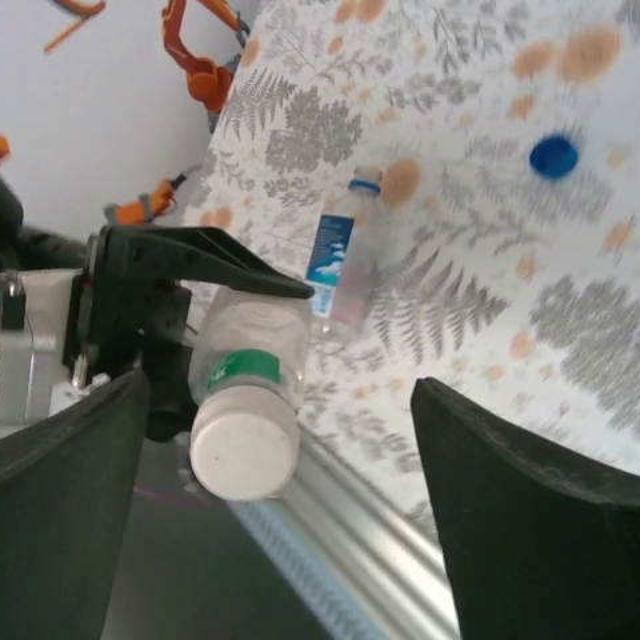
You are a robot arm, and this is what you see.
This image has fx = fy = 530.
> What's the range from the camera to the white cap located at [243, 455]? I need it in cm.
18.9 cm
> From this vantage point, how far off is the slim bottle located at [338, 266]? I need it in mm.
459 mm
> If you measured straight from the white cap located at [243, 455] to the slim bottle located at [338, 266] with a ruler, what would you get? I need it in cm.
29.3 cm
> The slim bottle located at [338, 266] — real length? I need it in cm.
15.5 cm
